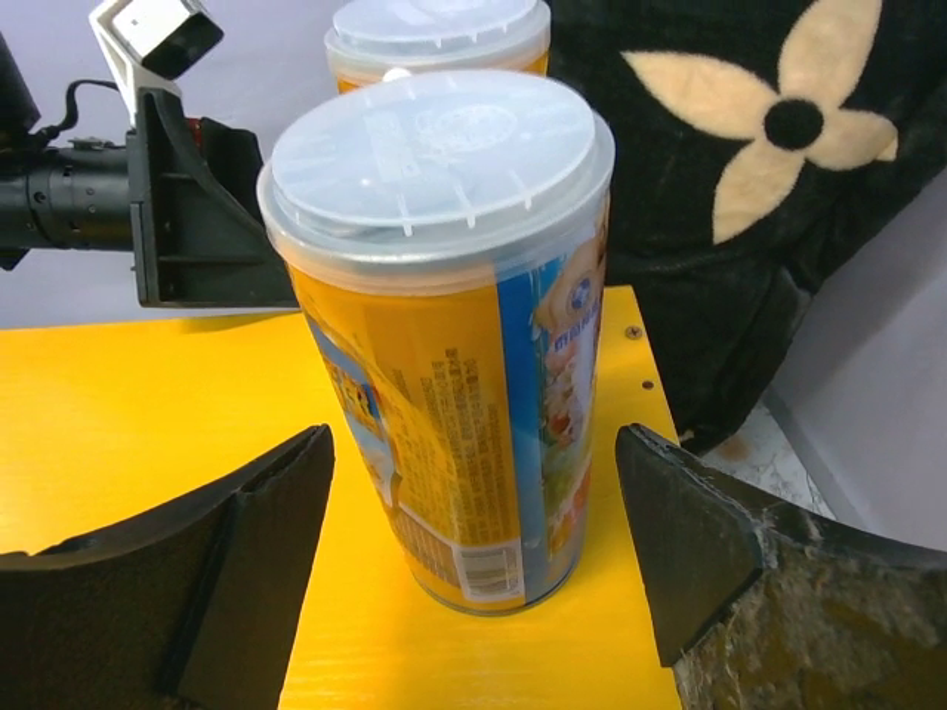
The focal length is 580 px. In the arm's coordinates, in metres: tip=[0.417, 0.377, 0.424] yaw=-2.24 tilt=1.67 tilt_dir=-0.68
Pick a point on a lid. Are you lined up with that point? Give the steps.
Lid: at (446, 166)
Spot straight below the gripper: (476, 434)
Offset right in the picture ≈ 0.001 m
Offset up in the picture ≈ 0.003 m
Picture right, in the arm's axes = (cos(yaw), sin(yaw)) = (cos(-2.24), sin(-2.24)) = (-0.620, -0.784)
Picture up, in the arm's axes = (-sin(yaw), cos(yaw)) = (0.784, -0.620)
Move = offset right * picture right + offset up * picture up = 0.001 * (-0.620, -0.784) + 0.003 * (0.784, -0.620) = (0.002, -0.003) m
Goal = tip + move = (0.417, 0.377) + (0.002, -0.003) = (0.419, 0.374) m
Length of the move = sqrt(0.002^2 + (-0.003)^2) = 0.004 m
Lined up (within 0.02 m)? 0.004 < 0.02, so yes
